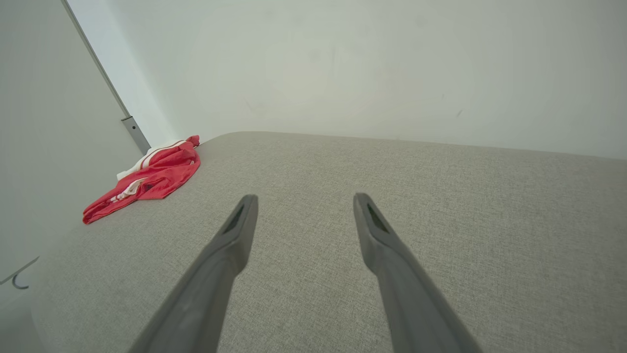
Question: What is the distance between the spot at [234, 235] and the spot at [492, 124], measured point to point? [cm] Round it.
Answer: roughly 53 cm

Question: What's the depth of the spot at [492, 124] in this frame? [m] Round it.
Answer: roughly 0.45 m

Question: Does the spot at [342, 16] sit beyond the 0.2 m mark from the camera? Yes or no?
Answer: yes

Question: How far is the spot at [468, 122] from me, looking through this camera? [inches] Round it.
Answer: roughly 18 in

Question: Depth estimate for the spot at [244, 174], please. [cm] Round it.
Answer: roughly 38 cm

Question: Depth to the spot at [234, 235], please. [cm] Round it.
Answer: roughly 8 cm

